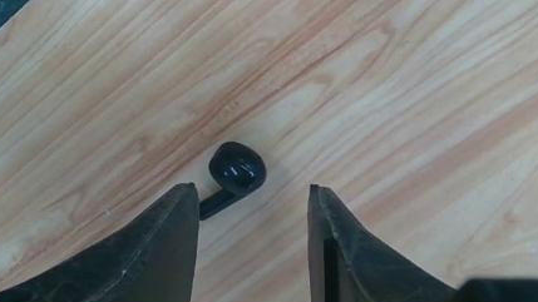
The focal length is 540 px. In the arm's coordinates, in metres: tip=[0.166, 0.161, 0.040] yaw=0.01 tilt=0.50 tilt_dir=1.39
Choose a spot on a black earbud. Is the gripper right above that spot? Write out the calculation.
Black earbud: at (238, 168)
Where the gripper would land: (242, 168)
Gap right in the image: about -0.002 m
Gap up in the image: about 0.000 m
Image right, in the arm's axes = (cos(yaw), sin(yaw)) = (cos(0.01), sin(0.01)) = (1.000, 0.010)
Image up, in the arm's axes = (-sin(yaw), cos(yaw)) = (-0.010, 1.000)
Move = gap right * image right + gap up * image up = -0.002 * (1.000, 0.010) + 0.000 * (-0.010, 1.000) = (-0.002, 0.000) m
New position = tip + move = (0.166, 0.161) + (-0.002, 0.000) = (0.164, 0.161) m
Distance to move = sqrt((-0.002)^2 + 0.000^2) = 0.002 m
Lined up (within 0.02 m)? 0.002 < 0.02, so yes
